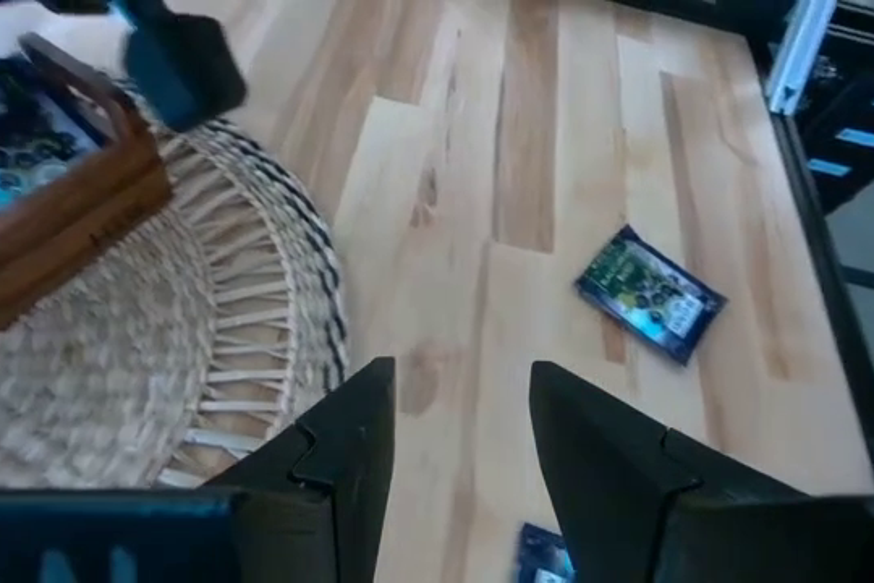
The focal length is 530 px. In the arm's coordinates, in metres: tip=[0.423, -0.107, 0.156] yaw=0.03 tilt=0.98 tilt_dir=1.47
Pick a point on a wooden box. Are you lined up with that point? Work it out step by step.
Wooden box: at (13, 256)
Spot straight below the gripper: (389, 529)
Error right in the image ≈ -0.173 m
Error up in the image ≈ 0.096 m
Image right, in the arm's axes = (cos(yaw), sin(yaw)) = (cos(0.03), sin(0.03)) = (1.000, 0.030)
Image up, in the arm's axes = (-sin(yaw), cos(yaw)) = (-0.030, 1.000)
Move = error right × image right + error up × image up = -0.173 × (1.000, 0.030) + 0.096 × (-0.030, 1.000) = (-0.176, 0.091) m
New position = tip + move = (0.423, -0.107) + (-0.176, 0.091) = (0.247, -0.016) m
Distance to move = √((-0.176)² + 0.091²) = 0.198 m
Lined up (within 0.02 m)? 0.198 ≥ 0.02, so no
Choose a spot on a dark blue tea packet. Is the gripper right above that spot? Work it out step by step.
Dark blue tea packet: at (633, 282)
Spot straight below the gripper: (389, 529)
Error right in the image ≈ 0.136 m
Error up in the image ≈ 0.136 m
Image right, in the arm's axes = (cos(yaw), sin(yaw)) = (cos(0.03), sin(0.03)) = (1.000, 0.030)
Image up, in the arm's axes = (-sin(yaw), cos(yaw)) = (-0.030, 1.000)
Move = error right × image right + error up × image up = 0.136 × (1.000, 0.030) + 0.136 × (-0.030, 1.000) = (0.132, 0.140) m
New position = tip + move = (0.423, -0.107) + (0.132, 0.140) = (0.555, 0.033) m
Distance to move = √(0.132² + 0.140²) = 0.192 m
Lined up (within 0.02 m)? 0.192 ≥ 0.02, so no
